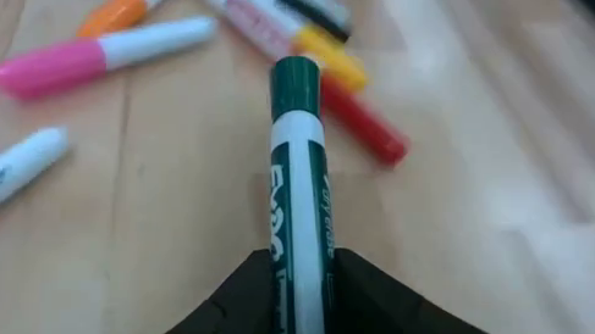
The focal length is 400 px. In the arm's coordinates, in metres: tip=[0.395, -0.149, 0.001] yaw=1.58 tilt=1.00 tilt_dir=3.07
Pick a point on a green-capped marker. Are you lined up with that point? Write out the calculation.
Green-capped marker: at (301, 210)
Going straight down, the gripper lands at: (305, 270)
Error right in the image ≈ -0.004 m
Error up in the image ≈ 0.009 m
Image right, in the arm's axes = (cos(yaw), sin(yaw)) = (cos(1.58), sin(1.58)) = (-0.009, 1.000)
Image up, in the arm's axes = (-sin(yaw), cos(yaw)) = (-1.000, -0.009)
Move = error right × image right + error up × image up = -0.004 × (-0.009, 1.000) + 0.009 × (-1.000, -0.009) = (-0.009, -0.004) m
Target = tip + move = (0.395, -0.149) + (-0.009, -0.004) = (0.386, -0.153) m
Length of the move = √((-0.009)² + (-0.004)²) = 0.010 m
Lined up (within 0.02 m)? 0.010 < 0.02, so yes
